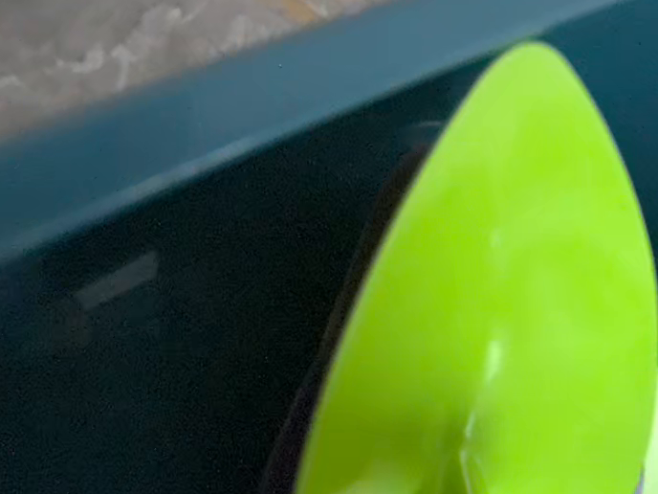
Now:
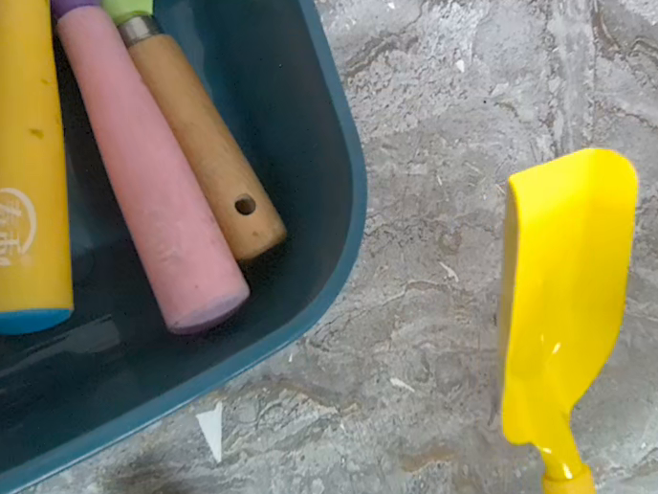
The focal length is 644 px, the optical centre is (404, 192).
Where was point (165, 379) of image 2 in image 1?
out of view
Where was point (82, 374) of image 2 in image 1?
out of view
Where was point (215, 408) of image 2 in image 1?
out of view
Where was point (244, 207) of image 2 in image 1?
out of view
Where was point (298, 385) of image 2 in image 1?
out of view
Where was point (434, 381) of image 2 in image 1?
out of view
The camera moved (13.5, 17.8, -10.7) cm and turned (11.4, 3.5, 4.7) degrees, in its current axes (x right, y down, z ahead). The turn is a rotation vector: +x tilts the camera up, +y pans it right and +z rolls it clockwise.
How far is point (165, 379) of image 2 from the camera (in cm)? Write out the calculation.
Match in image 1: out of view, so can't triangulate
Depth by eye ≈ 18.1 cm
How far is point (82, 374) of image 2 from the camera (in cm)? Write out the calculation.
Match in image 1: out of view, so can't triangulate
Depth by eye ≈ 20.6 cm
